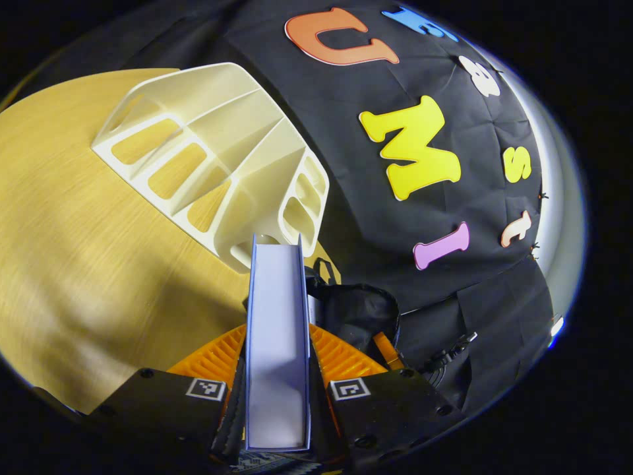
depth of the book seen at (276, 343)
Tell me briefly. It's 11 centimeters away.
depth of the cream bookshelf seen at (228, 152)
Tell me briefly. It's 36 centimeters away.
depth of the surface at (382, 245)
Tell me briefly. It's 78 centimeters away.
